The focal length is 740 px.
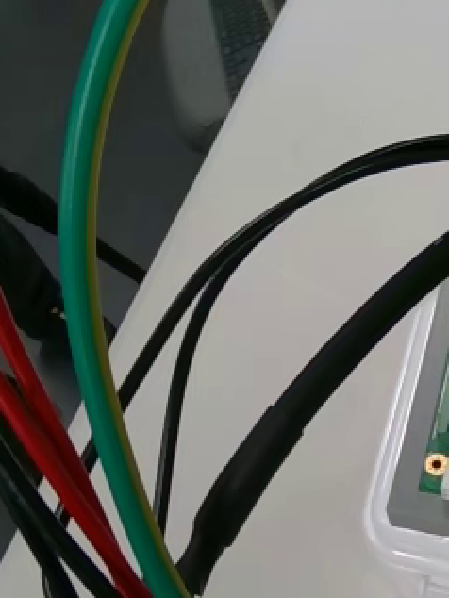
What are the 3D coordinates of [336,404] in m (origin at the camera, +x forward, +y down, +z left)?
(0.482, 0.070, -0.074)

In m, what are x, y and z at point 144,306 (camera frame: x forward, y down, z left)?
(0.594, 0.007, 0.063)

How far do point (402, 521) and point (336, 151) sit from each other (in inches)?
16.90

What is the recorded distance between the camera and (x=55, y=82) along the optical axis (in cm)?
241.8

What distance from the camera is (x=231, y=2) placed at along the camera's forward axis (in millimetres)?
1527

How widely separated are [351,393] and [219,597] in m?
0.156

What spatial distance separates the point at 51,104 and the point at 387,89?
182.4cm

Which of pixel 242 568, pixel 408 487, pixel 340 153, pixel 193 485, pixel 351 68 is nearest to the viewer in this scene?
pixel 408 487

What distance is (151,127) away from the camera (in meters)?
2.224

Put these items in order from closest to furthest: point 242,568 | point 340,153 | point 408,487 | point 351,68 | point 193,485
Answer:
point 408,487 → point 242,568 → point 193,485 → point 340,153 → point 351,68

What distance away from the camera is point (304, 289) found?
0.555 m

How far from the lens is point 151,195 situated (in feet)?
6.599

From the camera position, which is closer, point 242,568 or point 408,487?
point 408,487

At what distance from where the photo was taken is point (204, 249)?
2.023 ft

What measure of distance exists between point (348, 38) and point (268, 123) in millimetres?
138

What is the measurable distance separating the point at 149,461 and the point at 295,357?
12.3 cm

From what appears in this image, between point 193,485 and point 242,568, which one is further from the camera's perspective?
point 193,485

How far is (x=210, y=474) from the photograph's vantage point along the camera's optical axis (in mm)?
476

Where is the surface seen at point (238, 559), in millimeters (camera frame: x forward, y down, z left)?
(431, 156, -8)

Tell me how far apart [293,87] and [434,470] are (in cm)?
52.4

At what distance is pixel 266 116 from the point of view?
71.1cm

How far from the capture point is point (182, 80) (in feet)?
4.740

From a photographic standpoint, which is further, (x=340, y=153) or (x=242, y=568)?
(x=340, y=153)
